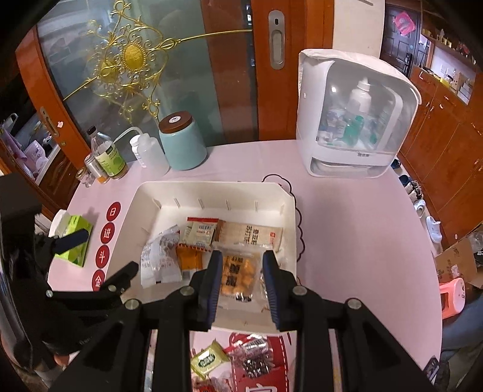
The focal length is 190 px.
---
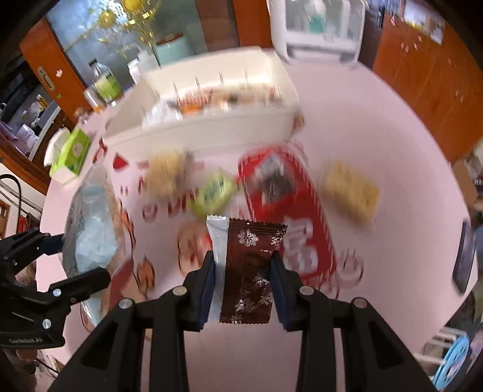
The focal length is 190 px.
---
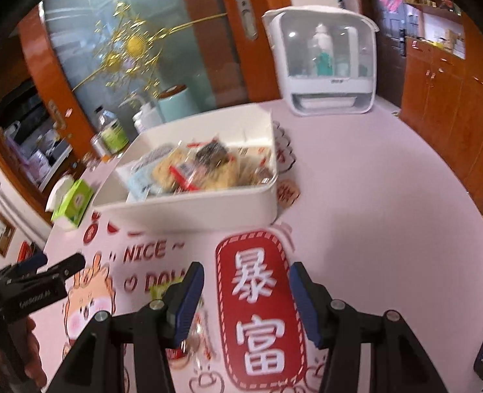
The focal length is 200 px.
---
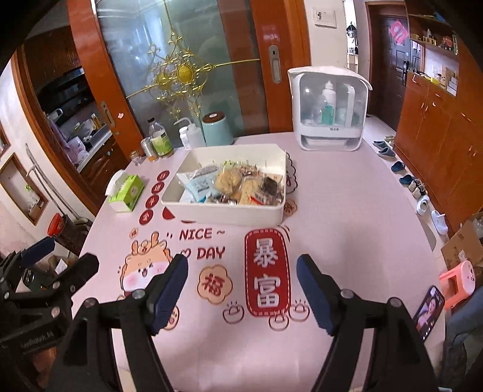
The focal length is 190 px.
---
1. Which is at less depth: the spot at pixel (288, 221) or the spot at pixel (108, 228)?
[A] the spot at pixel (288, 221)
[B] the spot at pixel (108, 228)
[A] the spot at pixel (288, 221)
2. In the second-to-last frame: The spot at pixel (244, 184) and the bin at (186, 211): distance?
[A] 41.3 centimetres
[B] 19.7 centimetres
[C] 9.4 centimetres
[C] 9.4 centimetres
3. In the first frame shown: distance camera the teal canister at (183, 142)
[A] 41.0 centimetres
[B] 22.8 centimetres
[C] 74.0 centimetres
[A] 41.0 centimetres
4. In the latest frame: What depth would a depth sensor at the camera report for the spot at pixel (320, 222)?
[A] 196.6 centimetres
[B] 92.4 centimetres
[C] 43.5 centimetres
[C] 43.5 centimetres
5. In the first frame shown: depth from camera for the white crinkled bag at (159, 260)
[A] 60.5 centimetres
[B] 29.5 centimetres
[B] 29.5 centimetres
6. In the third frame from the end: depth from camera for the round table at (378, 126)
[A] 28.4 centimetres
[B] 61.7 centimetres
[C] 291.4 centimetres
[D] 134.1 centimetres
[A] 28.4 centimetres
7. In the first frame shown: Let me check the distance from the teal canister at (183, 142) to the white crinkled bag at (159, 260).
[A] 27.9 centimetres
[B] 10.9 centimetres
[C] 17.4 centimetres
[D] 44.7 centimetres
[A] 27.9 centimetres
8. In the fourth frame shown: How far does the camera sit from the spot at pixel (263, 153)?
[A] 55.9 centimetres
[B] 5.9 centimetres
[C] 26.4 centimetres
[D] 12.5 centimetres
[A] 55.9 centimetres
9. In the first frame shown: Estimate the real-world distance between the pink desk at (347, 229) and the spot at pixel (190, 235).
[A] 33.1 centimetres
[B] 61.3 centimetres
[A] 33.1 centimetres
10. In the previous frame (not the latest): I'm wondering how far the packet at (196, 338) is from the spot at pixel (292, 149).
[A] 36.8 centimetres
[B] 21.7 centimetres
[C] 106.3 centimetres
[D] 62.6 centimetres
[A] 36.8 centimetres
